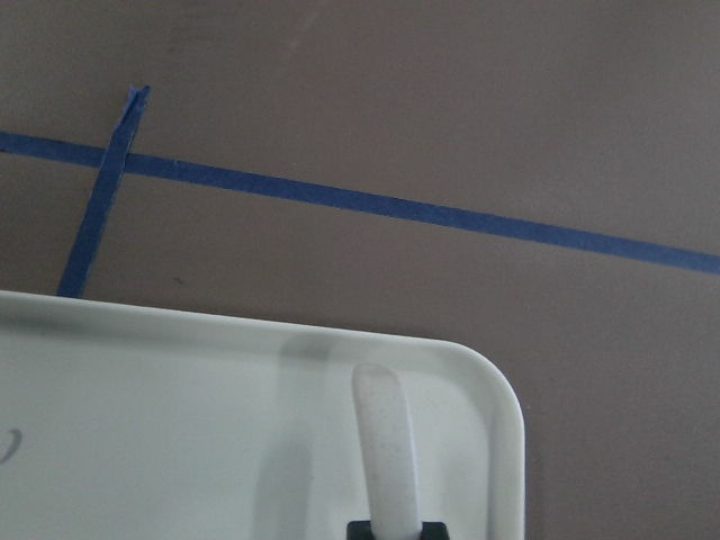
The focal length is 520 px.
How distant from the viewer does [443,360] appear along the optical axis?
0.213 m

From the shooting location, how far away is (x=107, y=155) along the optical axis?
0.765ft

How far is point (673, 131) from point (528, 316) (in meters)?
0.138

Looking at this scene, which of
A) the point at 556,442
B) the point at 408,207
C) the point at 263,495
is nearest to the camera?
the point at 263,495

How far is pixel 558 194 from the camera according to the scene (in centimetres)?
25.5

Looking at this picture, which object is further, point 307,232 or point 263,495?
point 307,232

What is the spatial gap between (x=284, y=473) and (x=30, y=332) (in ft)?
0.367

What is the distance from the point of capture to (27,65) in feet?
0.800

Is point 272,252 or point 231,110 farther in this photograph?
point 231,110

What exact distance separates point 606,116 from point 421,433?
191 millimetres

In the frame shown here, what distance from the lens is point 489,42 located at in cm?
28.2

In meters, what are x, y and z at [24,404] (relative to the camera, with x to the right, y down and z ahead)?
(-0.125, 0.049, 0.194)

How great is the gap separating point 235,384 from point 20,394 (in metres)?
0.079

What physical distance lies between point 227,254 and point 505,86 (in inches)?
6.58

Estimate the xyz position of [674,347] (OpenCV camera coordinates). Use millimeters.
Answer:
(141, 33, 234)

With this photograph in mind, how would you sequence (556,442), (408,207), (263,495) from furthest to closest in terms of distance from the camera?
1. (408,207)
2. (556,442)
3. (263,495)

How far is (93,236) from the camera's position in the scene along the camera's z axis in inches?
8.67

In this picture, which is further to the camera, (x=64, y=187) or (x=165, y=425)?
(x=64, y=187)

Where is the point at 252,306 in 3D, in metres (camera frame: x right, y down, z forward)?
(-0.045, 0.014, 0.218)

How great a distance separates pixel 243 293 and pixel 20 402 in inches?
3.58

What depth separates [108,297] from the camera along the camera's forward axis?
21.3cm

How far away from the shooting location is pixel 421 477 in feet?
0.667

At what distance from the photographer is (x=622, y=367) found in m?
0.228
